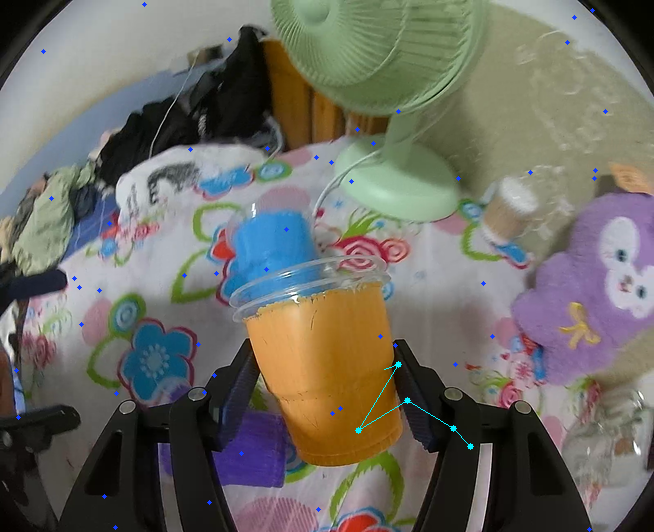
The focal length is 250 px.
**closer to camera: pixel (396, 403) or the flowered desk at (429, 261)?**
pixel (396, 403)

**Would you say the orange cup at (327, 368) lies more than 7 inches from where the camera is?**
Nope

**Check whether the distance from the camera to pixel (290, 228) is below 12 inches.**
Yep

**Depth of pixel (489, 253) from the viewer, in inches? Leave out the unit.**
10.0

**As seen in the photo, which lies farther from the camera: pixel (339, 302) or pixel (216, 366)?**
pixel (216, 366)

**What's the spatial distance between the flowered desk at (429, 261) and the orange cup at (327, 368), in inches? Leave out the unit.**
7.8

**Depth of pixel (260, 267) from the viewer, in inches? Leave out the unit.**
6.7

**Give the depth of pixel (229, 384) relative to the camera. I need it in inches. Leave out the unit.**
3.3

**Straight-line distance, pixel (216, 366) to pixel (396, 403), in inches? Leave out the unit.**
5.9

